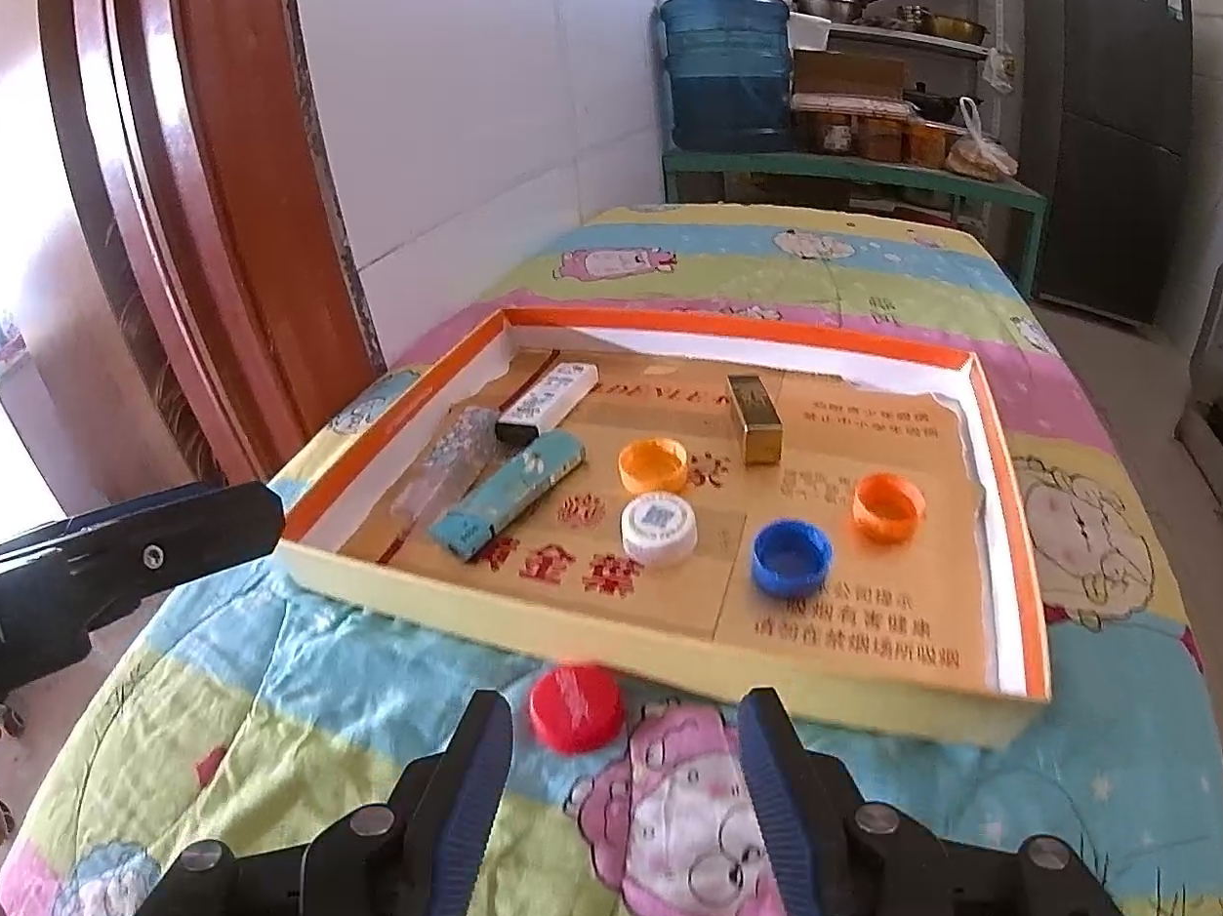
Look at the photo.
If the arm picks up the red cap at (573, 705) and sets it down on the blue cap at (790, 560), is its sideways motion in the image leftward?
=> No
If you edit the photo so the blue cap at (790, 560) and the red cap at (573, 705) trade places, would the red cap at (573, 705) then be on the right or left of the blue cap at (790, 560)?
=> Right
